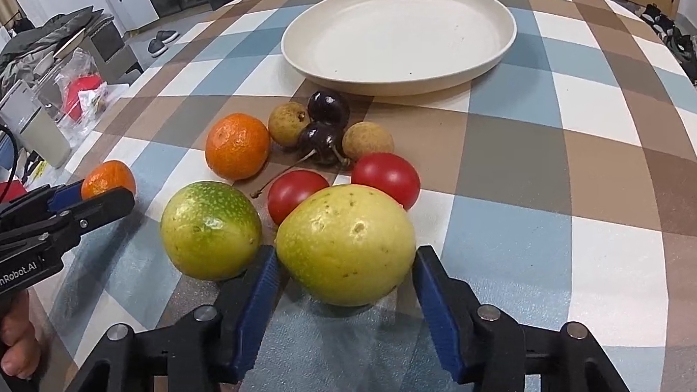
1. What's the depth to the mandarin, in cm? A rough figure will do. Answer in a sentence.
From where the picture was taken, the mandarin is about 16 centimeters away.
2. What gripper opening do I need for the large yellow-green fruit at column 346, row 245, in cm? A rough figure will do. Answer in a sentence.
The large yellow-green fruit at column 346, row 245 measures 4 centimeters across.
3. Estimate the distance between the camera and the green fruit at column 210, row 230. Use cm. A rough figure will do. Answer in a sentence.
The picture puts the green fruit at column 210, row 230 at a depth of 11 centimeters.
4. Estimate depth: the large yellow-green fruit at column 346, row 245. Use cm. A rough figure will do. Answer in a sentence.
From where the picture was taken, the large yellow-green fruit at column 346, row 245 is about 10 centimeters away.
5. Report the depth value at the cream plate. Use cm. A rough figure will do. Answer in a sentence.
Relative to the camera, the cream plate sits at a depth of 17 centimeters.
